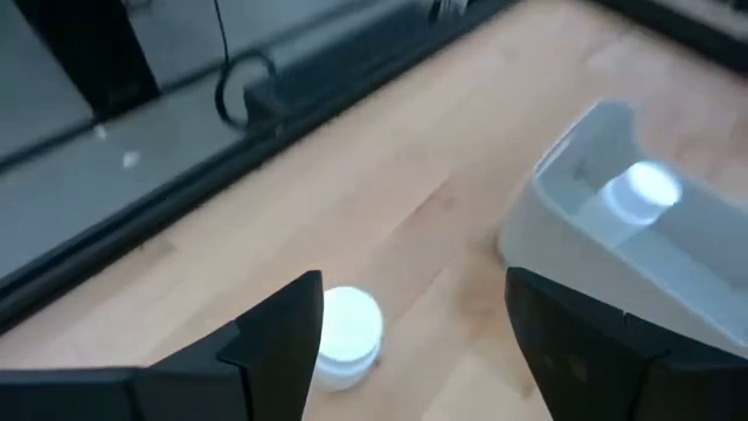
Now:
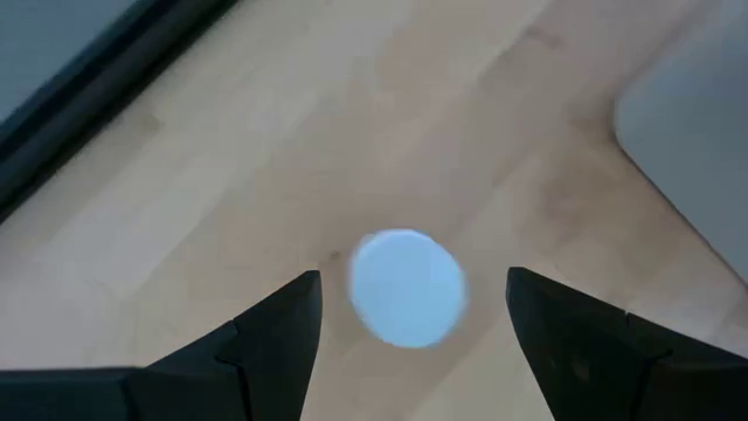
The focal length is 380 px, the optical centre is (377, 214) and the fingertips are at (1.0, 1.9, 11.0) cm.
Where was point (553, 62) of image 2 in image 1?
[450, 215]
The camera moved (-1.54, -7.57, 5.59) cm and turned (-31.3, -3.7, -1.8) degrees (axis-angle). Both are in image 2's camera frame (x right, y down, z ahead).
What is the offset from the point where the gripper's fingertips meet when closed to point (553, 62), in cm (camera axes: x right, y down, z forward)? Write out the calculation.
Match in image 1: (450, 215)
Lens distortion: small
With the camera's turn undone = (450, 215) rotated by (31.3, 3.7, 1.8) degrees = (495, -14)
Parallax in y = -14 - 62 = -76 px
Pixels from centre = -14 - 214 = -228 px
Depth = (focal length · move down - pixels from centre · move ahead) / parallax = (380 · (-7.57) - (-228) · 5.59) / (-76) = (-2876.6 - (-1274.52)) / (-76) = -1602.08 / (-76) = 21.1 cm
Right of the camera = (x - centre x) · depth / focal length = (553 - 377) · 21.1 / 380 = 9.8 cm
Down from the camera = (y - centre y) · depth / focal length = (62 - 214) · 21.1 / 380 = -8.4 cm
Offset = (right, down, depth) - fingertips = (9.8, -8.4, 21.1) - (1.0, 1.9, 11.0) = (8.8, -10.3, 10.1) cm
Between the fingers? no
